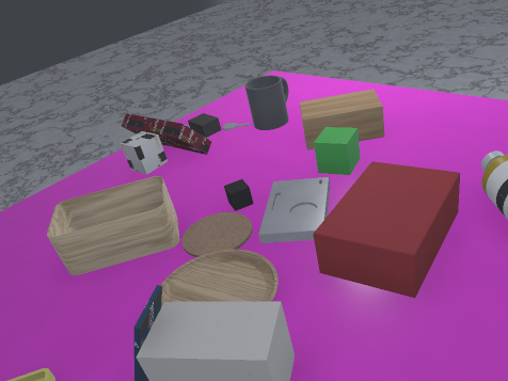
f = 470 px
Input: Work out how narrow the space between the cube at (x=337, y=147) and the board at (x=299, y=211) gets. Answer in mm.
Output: 31 millimetres
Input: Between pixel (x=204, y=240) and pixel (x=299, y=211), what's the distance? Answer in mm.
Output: 128 millimetres
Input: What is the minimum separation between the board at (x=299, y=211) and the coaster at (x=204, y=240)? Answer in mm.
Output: 16 millimetres
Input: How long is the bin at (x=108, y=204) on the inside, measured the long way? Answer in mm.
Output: 141 millimetres
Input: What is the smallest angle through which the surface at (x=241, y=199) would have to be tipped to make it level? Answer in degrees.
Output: 90°
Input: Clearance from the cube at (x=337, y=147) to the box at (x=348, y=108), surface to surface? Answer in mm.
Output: 35 millimetres
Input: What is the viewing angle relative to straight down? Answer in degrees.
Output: 60°
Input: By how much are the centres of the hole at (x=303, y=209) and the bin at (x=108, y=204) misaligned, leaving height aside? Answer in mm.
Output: 246 millimetres
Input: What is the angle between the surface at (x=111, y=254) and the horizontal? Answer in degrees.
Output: 90°
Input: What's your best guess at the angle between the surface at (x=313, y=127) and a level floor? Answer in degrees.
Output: 90°
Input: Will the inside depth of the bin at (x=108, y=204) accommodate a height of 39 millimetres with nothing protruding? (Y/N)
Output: Y
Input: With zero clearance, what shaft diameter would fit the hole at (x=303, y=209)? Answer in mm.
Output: 36 millimetres
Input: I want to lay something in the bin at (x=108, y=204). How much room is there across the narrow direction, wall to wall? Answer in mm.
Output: 87 millimetres
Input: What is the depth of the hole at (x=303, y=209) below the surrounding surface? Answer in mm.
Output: 4 millimetres
